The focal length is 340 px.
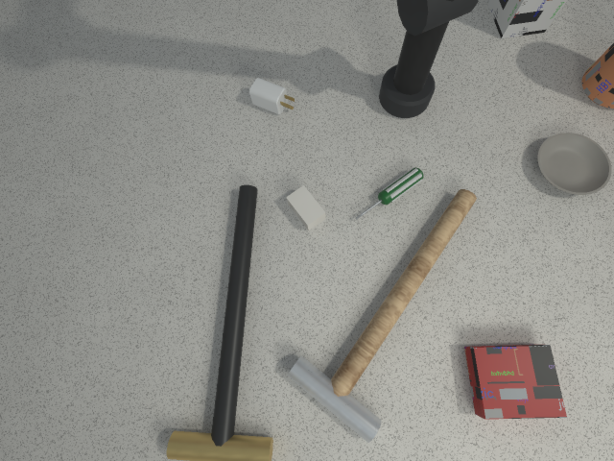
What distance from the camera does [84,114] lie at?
533mm

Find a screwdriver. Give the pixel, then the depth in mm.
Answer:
(397, 188), 447 mm

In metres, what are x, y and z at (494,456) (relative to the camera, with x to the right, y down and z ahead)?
(0.202, 0.244, 0.368)

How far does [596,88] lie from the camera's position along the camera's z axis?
1.555ft

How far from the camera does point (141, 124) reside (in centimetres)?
52.2

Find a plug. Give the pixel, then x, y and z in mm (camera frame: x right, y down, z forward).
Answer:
(270, 96), at (-52, -190, 483)

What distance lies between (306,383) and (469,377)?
0.615ft

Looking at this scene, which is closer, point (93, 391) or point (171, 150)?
point (93, 391)

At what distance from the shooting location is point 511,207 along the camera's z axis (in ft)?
1.480

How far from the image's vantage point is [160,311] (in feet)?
1.424

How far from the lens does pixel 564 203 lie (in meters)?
0.449

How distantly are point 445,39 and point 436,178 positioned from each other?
0.799 ft

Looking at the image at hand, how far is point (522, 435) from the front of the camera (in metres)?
0.373

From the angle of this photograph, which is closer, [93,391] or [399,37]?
[93,391]

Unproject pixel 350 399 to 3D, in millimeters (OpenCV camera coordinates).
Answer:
(48, 184, 374)

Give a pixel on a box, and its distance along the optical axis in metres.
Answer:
(514, 381), 0.366 metres

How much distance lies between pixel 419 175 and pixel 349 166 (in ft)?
0.313

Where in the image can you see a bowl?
(574, 163)

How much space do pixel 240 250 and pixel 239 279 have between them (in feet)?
0.118

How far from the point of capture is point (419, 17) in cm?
35.1

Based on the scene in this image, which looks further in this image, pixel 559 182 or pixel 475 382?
pixel 559 182
